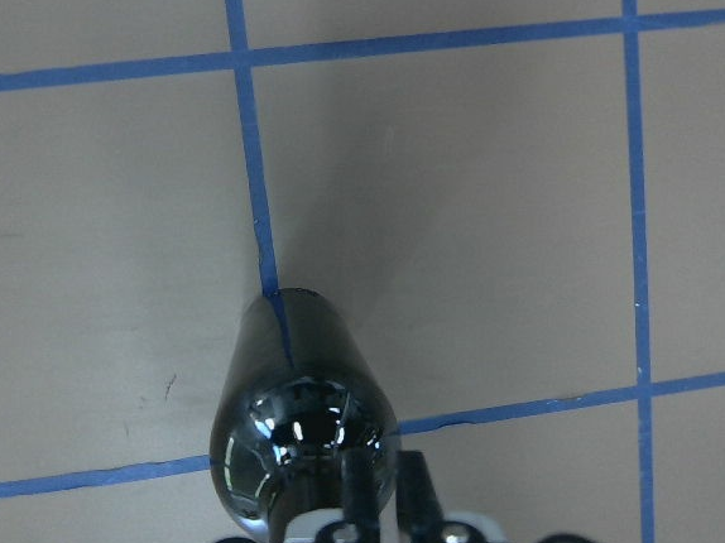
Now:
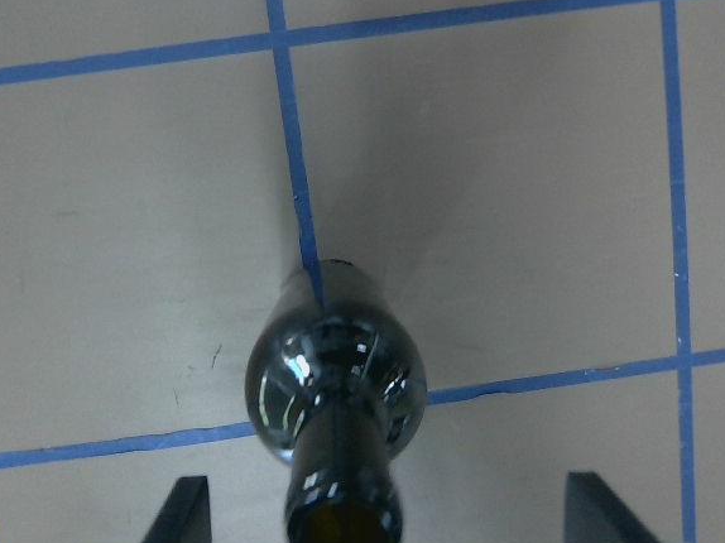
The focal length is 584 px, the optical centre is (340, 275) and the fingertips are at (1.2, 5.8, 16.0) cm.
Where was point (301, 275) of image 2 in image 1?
[262, 306]
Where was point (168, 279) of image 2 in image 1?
[120, 306]
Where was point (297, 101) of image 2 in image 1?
[259, 123]
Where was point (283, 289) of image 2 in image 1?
[243, 320]
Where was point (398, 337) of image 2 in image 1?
[369, 392]
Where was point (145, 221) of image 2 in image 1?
[96, 245]
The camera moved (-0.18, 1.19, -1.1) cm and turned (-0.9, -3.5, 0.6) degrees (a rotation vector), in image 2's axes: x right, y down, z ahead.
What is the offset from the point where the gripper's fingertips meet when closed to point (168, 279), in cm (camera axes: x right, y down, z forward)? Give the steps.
Match in image 1: (120, 306)
Lens distortion: small
Without the rotation = (120, 306) rotated by (0.9, 3.5, -0.6) degrees = (160, 298)
Parallax in y = 298 - 279 = 19 px
Pixels from centre = 298 - 275 = 23 px
Depth = (focal length * move down - pixels from centre * move ahead) / parallax = (584 * 1.19 - 23 * (-1.1)) / 19 = (694.96 - (-25.3)) / 19 = 720.26 / 19 = 37.9 cm
Right of the camera = (x - centre x) * depth / focal length = (168 - 340) * 37.9 / 584 = -11.2 cm
Down from the camera = (y - centre y) * depth / focal length = (279 - 275) * 37.9 / 584 = 0.3 cm
Offset = (right, down, depth) - fingertips = (-11.2, 0.3, 37.9) - (1.2, 5.8, 16.0) = (-12.4, -5.5, 21.9) cm
Between the fingers? no
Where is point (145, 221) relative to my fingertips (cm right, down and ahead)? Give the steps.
Match in image 1: (96, 245)
Lens distortion: small
Without the rotation = (96, 245) rotated by (0.9, 3.5, -0.6) degrees = (136, 239)
Parallax in y = 239 - 221 = 18 px
Pixels from centre = 239 - 275 = -36 px
Depth = (focal length * move down - pixels from centre * move ahead) / parallax = (584 * 1.19 - (-36) * (-1.1)) / 18 = (694.96 - 39.6) / 18 = 655.36 / 18 = 36.4 cm
Right of the camera = (x - centre x) * depth / focal length = (145 - 340) * 36.4 / 584 = -12.2 cm
Down from the camera = (y - centre y) * depth / focal length = (221 - 275) * 36.4 / 584 = -3.4 cm
Offset = (right, down, depth) - fingertips = (-12.2, -3.4, 36.4) - (1.2, 5.8, 16.0) = (-13.4, -9.2, 20.4) cm
Between the fingers? no
